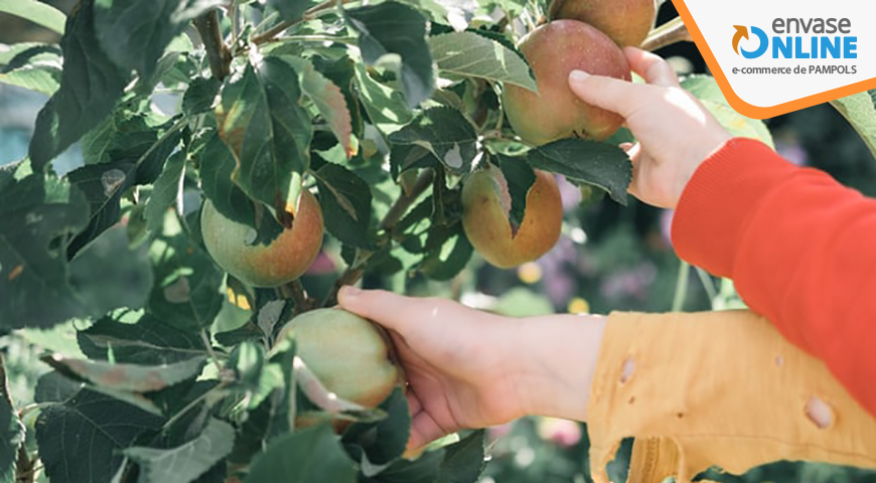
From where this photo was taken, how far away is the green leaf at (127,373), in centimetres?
About 90.6 cm

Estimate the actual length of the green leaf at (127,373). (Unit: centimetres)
About 8.5 cm

